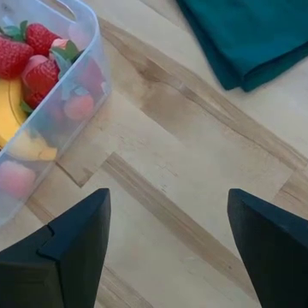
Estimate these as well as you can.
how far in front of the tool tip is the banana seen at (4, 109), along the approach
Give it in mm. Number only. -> 134
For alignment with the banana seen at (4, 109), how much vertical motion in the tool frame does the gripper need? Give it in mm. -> up by 9
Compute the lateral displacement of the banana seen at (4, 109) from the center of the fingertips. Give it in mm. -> left by 133
